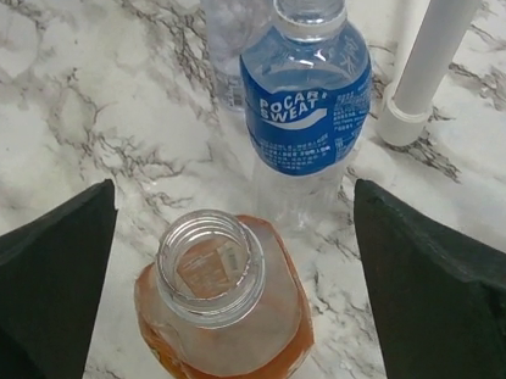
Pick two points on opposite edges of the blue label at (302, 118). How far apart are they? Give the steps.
Real size ≈ 6.0 cm
Opposite edges: (246, 116), (362, 122)
Apparent size = √((362 − 246)² + (122 − 116)²) = 116 px
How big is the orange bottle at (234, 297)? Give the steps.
Real size ≈ 5.8 cm
Opposite edges: (165, 367), (284, 248)
Apparent size = √((284 − 165)² + (367 − 248)²) = 168 px
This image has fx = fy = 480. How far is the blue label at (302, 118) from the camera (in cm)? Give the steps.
Depth = focal length × real size / apparent size = 480 × 6.0 / 116 = 24.8 cm
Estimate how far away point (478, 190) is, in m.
0.366
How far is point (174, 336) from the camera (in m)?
0.145
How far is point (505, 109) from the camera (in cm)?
40.2
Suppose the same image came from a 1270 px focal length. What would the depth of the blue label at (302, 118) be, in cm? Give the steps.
Depth = focal length × real size / apparent size = 1270 × 6.0 / 116 = 65.7 cm
